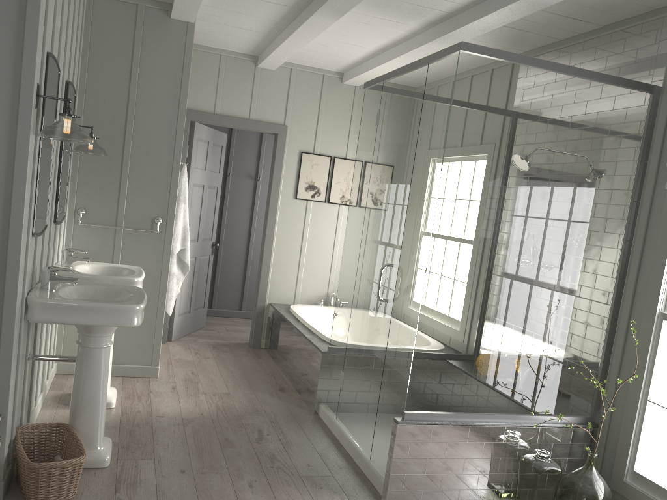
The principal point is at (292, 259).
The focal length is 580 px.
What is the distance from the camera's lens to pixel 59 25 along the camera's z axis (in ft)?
9.69

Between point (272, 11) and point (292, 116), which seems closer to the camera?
point (272, 11)

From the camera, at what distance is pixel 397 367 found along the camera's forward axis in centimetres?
309

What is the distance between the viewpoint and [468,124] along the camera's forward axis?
2852 millimetres

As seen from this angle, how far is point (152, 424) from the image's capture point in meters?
3.61

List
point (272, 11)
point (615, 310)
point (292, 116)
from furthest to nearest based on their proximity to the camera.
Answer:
point (292, 116)
point (272, 11)
point (615, 310)

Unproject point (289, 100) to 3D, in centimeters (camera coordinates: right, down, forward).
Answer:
(-3, -151, 549)

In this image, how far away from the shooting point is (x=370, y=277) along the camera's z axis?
11.6 ft

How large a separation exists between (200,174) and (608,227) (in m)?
3.66

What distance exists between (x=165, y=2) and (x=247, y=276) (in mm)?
3503

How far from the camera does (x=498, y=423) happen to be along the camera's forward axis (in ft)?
10.1

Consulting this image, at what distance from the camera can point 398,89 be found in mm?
3411

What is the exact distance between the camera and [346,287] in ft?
12.8

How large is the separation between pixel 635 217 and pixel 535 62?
3.42 feet

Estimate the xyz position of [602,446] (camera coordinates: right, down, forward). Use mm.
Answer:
(1721, 1044, 3208)

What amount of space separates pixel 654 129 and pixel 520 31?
3.73ft

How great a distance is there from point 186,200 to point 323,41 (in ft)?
5.51

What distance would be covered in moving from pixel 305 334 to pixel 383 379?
138 centimetres

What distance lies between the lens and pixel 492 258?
2.99m

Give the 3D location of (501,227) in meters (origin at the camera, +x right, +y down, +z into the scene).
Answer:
(1.08, -0.16, 2.98)

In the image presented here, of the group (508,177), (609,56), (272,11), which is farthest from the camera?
(272,11)

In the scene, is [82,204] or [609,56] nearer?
[609,56]

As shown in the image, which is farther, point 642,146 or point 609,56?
point 609,56
